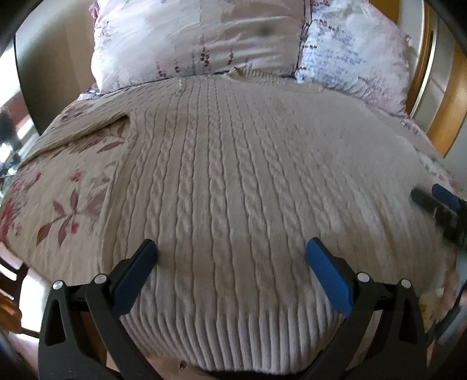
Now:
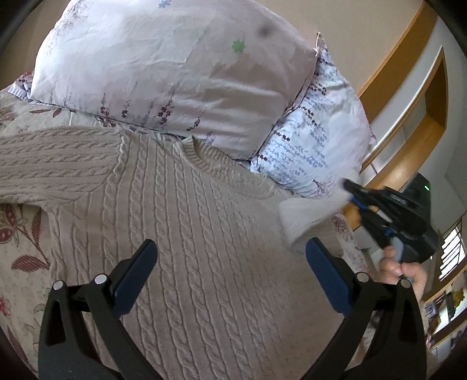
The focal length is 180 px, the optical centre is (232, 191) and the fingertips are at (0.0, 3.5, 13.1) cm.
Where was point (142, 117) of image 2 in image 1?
[191, 66]
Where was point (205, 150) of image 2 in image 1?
[249, 74]
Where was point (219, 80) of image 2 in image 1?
[230, 22]
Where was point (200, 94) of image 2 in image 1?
[222, 35]
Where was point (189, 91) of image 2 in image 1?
[213, 37]
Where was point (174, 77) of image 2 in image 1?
[199, 32]
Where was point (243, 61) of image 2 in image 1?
[240, 4]
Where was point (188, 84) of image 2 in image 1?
[210, 33]
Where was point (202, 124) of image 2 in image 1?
[236, 55]
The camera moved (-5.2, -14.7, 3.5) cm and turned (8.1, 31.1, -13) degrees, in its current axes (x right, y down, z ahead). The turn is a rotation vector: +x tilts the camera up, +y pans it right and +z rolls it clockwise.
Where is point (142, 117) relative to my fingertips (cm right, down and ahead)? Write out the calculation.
Same point in image 1: (191, 66)
Lens distortion: too large to triangulate
Depth by eye ≈ 24.2 cm
Right of the camera ≈ -14.2 cm
Down from the camera ≈ -11.7 cm
From the fingertips = (right, down, depth) - fingertips = (-14.2, -11.7, 24.2) - (0.0, 3.5, 13.1) = (-14.2, -15.2, 11.1) cm
Between the fingers? no
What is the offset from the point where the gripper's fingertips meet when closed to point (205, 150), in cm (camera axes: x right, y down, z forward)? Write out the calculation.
Same point in image 1: (249, 74)
Lens distortion: too large to triangulate
Depth by eye ≈ 32.9 cm
Right of the camera = (x - centre x) × depth / focal length = (205 - 232) × 32.9 / 180 = -4.9 cm
Down from the camera = (y - centre y) × depth / focal length = (150 - 191) × 32.9 / 180 = -7.5 cm
From the fingertips = (right, down, depth) - fingertips = (-4.9, -7.5, 32.9) - (0.0, 3.5, 13.1) = (-4.9, -11.0, 19.8) cm
Between the fingers? no
